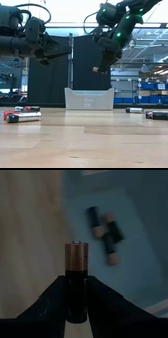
Which object, the spot at (154, 199) or the black-and-copper battery @ (76, 279), has more distance to the camera? Answer in a sentence. -> Of the spot at (154, 199) and the black-and-copper battery @ (76, 279), the one sitting further away is the spot at (154, 199).
Tell me the distance from the camera to the spot at (7, 245). Answer in a sentence. -> The camera's distance to the spot at (7, 245) comes out to 228 mm.
Length of the straight line joining the black-and-copper battery @ (76, 279) and the spot at (7, 245)? Answer in a sentence. -> As the crow flies, the black-and-copper battery @ (76, 279) to the spot at (7, 245) is 171 mm.
